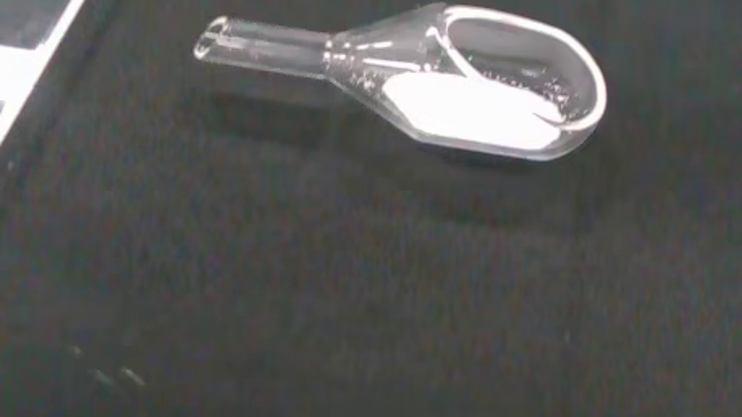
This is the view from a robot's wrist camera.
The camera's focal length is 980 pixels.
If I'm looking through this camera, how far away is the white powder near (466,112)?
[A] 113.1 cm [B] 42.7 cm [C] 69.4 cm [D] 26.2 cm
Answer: D
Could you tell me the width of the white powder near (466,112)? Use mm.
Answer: 16 mm
